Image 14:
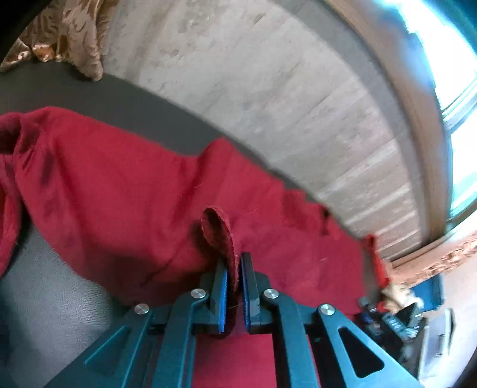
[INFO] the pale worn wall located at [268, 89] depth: 26.4 cm.
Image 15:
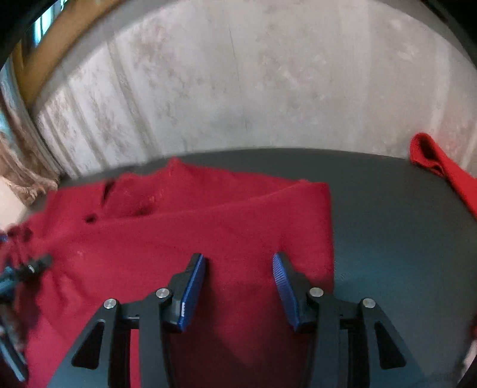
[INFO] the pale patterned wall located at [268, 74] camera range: 21.1 cm.
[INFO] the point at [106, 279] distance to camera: 11.6 cm.
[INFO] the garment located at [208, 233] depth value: 13.5 cm.
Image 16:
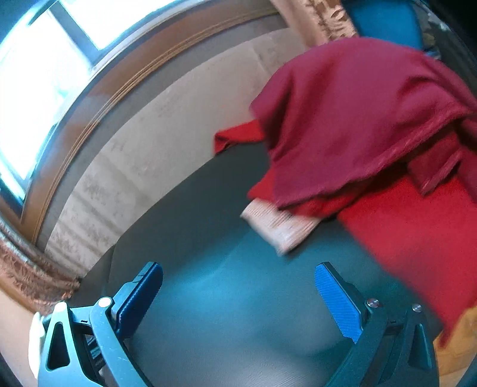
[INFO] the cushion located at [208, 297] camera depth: 21.8 cm.
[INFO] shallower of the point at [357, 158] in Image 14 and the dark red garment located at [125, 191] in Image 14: The dark red garment located at [125, 191] in Image 14.
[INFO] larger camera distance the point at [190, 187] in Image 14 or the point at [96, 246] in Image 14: The point at [190, 187] in Image 14.
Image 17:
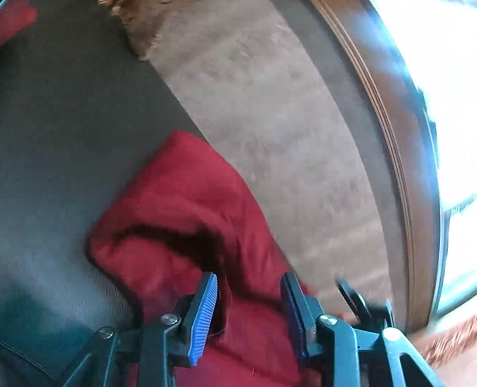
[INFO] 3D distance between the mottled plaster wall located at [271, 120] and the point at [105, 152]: 29.4 cm.
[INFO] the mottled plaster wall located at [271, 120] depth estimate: 39.4 cm.
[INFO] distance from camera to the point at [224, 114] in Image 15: 27.1 cm.
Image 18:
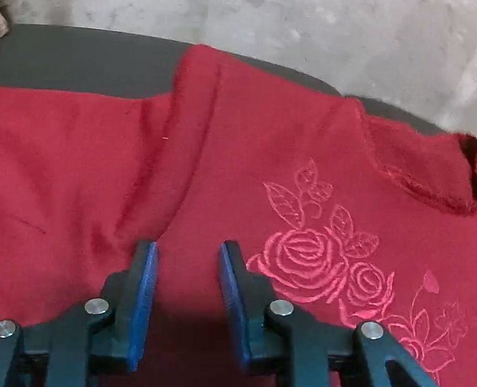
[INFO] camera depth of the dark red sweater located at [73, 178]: 14.3 cm.
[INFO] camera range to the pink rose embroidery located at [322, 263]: 14.8 cm.
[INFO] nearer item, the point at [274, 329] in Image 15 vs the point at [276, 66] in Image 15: The point at [274, 329] in Image 15.
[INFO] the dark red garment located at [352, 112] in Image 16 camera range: 16.0 cm.
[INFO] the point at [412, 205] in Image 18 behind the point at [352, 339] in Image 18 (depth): 11.6 cm.
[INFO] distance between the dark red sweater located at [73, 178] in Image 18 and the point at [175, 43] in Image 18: 19.8 cm.
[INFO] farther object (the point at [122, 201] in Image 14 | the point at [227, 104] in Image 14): The point at [227, 104] in Image 14.
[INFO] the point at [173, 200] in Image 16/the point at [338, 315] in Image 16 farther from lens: The point at [173, 200] in Image 16.
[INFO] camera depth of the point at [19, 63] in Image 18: 20.1 cm.
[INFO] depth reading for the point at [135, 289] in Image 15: 11.1 cm.
